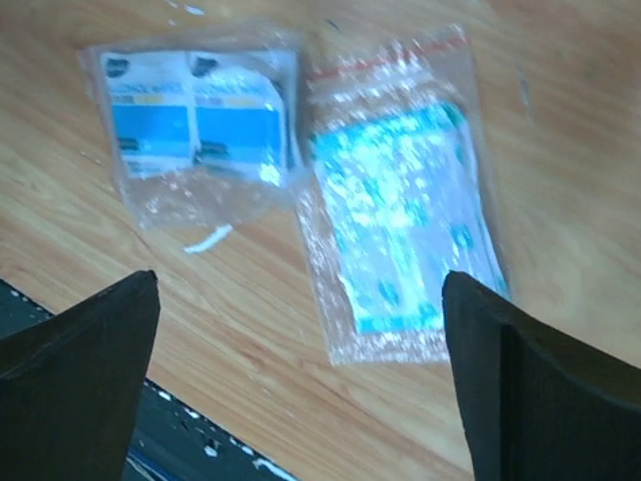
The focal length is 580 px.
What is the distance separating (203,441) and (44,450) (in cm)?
27.2

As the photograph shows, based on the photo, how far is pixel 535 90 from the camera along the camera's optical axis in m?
0.197

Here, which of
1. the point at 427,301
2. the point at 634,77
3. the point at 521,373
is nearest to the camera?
the point at 521,373

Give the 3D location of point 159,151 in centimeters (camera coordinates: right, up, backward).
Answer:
(-7.3, 4.1, -26.4)

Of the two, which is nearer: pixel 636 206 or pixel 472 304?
pixel 472 304

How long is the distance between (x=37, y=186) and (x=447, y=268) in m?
0.232

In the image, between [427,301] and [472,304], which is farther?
[427,301]

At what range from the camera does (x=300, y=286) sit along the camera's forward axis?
273 mm

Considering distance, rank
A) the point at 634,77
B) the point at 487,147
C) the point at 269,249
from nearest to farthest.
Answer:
the point at 634,77 < the point at 487,147 < the point at 269,249

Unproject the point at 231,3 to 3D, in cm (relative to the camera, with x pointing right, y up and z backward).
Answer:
(-3.6, 9.7, -23.2)

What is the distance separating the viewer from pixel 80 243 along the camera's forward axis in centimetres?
32.6

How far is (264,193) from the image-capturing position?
0.814ft

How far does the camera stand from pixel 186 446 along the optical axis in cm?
35.5

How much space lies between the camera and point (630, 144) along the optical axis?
0.628 ft

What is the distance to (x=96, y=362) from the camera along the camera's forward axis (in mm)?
108

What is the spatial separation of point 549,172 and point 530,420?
0.454 ft

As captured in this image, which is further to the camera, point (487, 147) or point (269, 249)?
point (269, 249)

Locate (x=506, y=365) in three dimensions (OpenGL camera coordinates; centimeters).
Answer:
(3.1, -2.1, -9.8)

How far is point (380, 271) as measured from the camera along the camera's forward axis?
24.4 cm

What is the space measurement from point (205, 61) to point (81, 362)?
6.58 inches

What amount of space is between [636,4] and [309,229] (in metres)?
0.148

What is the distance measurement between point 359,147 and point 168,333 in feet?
0.535

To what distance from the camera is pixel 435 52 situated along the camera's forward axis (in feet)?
0.673
